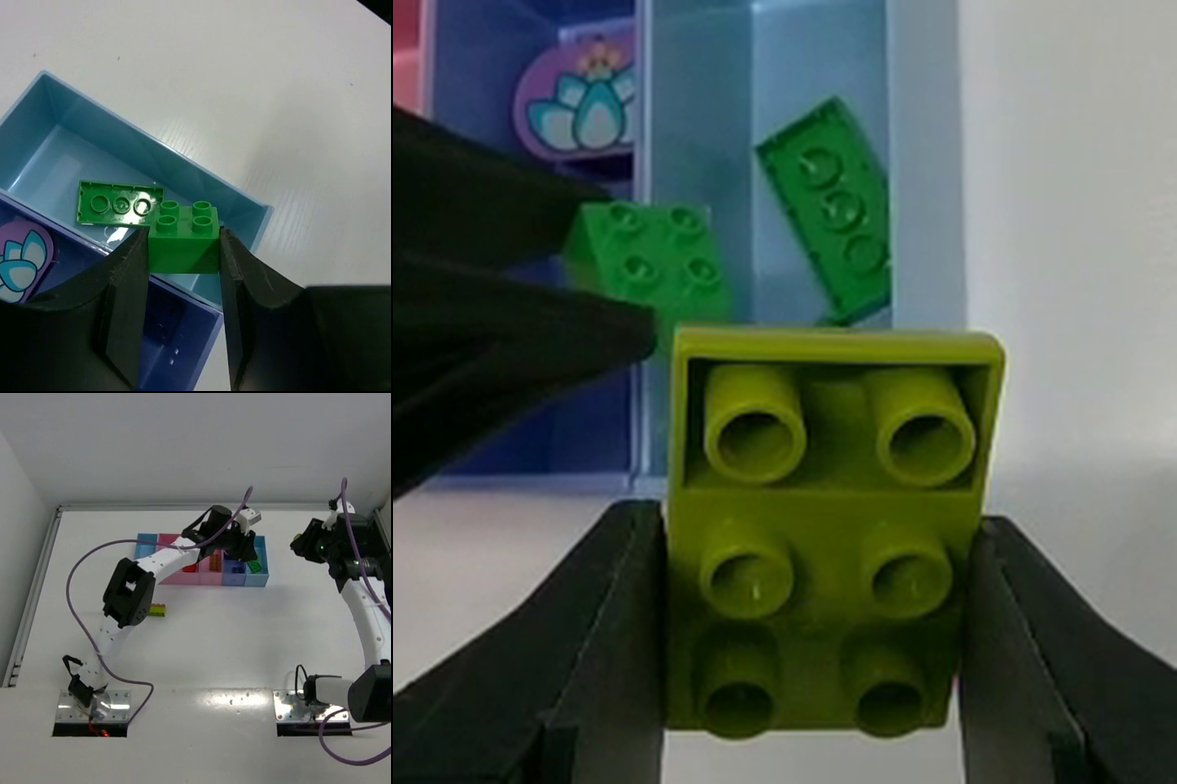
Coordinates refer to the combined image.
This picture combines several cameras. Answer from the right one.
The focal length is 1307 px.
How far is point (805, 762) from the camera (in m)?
0.398
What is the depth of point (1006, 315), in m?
0.393
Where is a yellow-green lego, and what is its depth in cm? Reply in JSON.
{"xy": [831, 501], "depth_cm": 12.9}
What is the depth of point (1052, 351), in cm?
38.7
